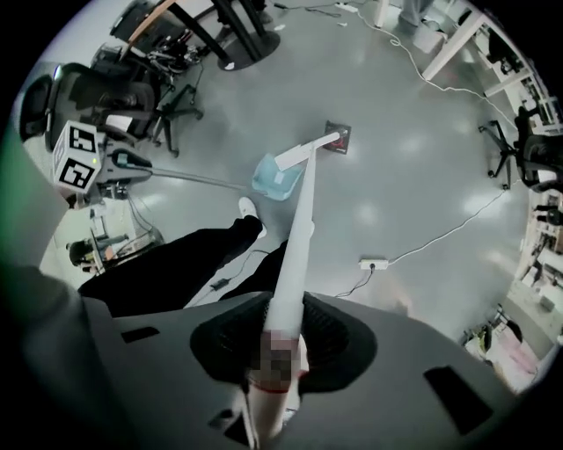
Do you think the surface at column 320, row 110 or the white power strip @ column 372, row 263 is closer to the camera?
surface at column 320, row 110

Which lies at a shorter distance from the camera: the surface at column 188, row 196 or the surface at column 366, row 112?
surface at column 366, row 112

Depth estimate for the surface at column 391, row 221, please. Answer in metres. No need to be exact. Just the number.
0.70

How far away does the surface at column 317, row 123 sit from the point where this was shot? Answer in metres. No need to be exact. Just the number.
0.67

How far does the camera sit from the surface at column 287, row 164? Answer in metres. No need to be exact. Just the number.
0.75

